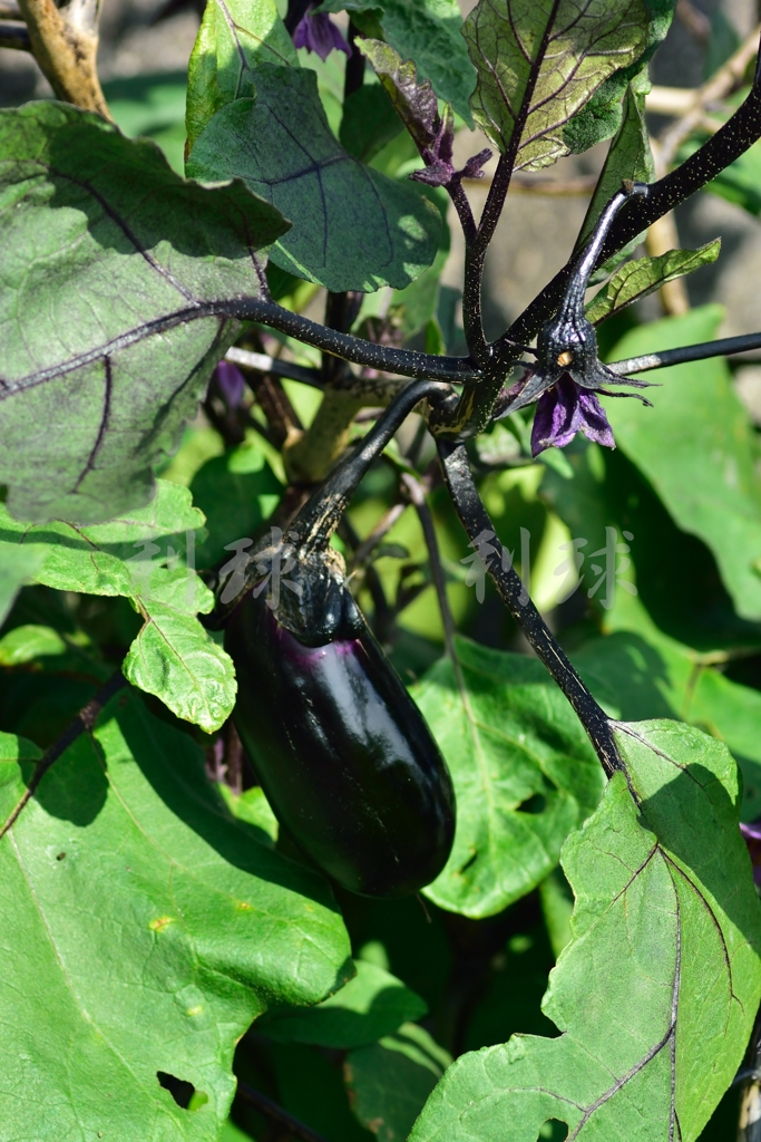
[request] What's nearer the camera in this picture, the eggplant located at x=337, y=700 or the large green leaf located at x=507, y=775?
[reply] eggplant
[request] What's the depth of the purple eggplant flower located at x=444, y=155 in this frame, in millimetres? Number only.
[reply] 453
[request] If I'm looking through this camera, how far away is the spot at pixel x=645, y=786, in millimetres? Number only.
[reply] 482
